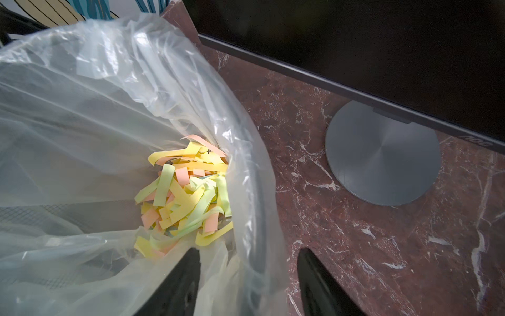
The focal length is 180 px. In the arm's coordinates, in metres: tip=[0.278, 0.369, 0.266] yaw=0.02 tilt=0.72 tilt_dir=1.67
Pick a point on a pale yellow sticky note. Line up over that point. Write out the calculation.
Pale yellow sticky note: pixel (202, 240)
Going straight down, the gripper lands at: (259, 219)
Offset right in the image ≈ -0.079 m
Offset up in the image ≈ -0.021 m
Image right, in the arm's axes = (cos(yaw), sin(yaw)) = (cos(0.02), sin(0.02)) = (1.000, 0.020)
Image up, in the arm's axes = (-sin(yaw), cos(yaw)) = (-0.020, 1.000)
Move = offset right × image right + offset up × image up = -0.079 × (1.000, 0.020) + (-0.021) × (-0.020, 1.000) = (-0.079, -0.023) m
New position = tip + move = (0.278, 0.369) + (-0.079, -0.023) = (0.199, 0.346) m
Length of the move = √((-0.079)² + (-0.023)²) = 0.082 m
Already lined up (within 0.02 m)? 0.082 ≥ 0.02, so no
